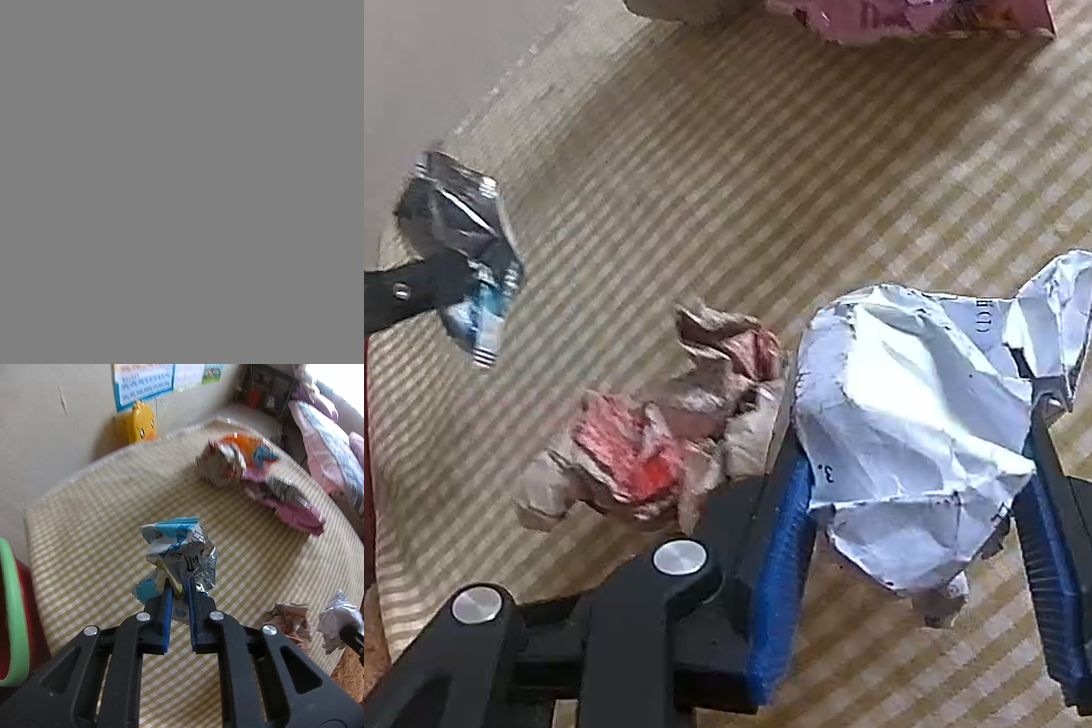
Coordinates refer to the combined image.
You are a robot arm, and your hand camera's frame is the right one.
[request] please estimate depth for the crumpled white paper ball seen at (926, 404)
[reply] 3.9 inches
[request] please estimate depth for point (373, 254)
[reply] 25.7 inches
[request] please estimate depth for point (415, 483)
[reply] 12.7 inches
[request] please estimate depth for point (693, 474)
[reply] 6.8 inches
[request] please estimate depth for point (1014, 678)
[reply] 5.8 inches
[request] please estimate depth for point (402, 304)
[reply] 8.6 inches
